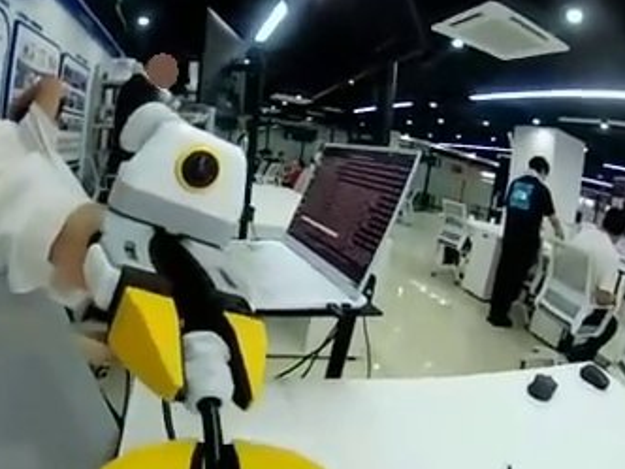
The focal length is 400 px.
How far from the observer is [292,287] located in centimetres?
62.4

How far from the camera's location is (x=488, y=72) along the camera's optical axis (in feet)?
14.383

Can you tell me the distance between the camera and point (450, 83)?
5126 mm

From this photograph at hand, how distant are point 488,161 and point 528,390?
5790mm

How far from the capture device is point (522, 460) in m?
0.485

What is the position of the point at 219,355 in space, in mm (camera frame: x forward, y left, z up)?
(137, 33, -44)

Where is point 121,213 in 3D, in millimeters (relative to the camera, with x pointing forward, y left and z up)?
(211, 110, 13)

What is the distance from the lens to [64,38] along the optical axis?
235.7 cm

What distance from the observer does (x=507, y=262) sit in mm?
3430

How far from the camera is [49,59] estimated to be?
2.174 metres

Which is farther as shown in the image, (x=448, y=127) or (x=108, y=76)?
(x=448, y=127)

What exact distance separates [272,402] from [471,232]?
419.9 centimetres

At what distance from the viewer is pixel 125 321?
0.137m

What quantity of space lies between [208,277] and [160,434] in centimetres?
34.3

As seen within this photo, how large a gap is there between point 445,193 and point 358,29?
19.039 feet

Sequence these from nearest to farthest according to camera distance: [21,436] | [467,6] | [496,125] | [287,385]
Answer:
[21,436]
[287,385]
[467,6]
[496,125]

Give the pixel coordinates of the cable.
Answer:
(208, 462)

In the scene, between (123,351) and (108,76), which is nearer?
(123,351)
